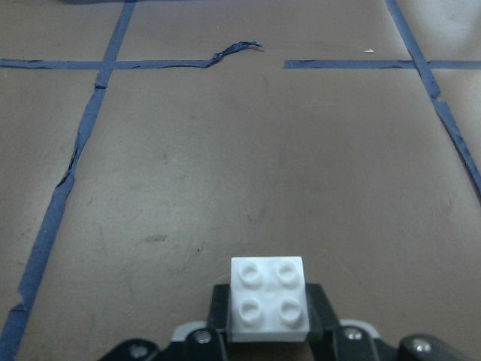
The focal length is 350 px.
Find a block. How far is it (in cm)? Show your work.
Pixel: (267, 285)
Edge pixels: (270, 257), (270, 341)
Size in the image = 341 − 257 = 84 px
Physical size ≈ 3.4 cm
Depth = focal length × physical size / size in the image = 350 × 3.4 / 84 = 14.2 cm
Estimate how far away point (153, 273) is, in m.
0.173
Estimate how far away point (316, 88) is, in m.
0.251
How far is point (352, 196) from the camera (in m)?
0.198
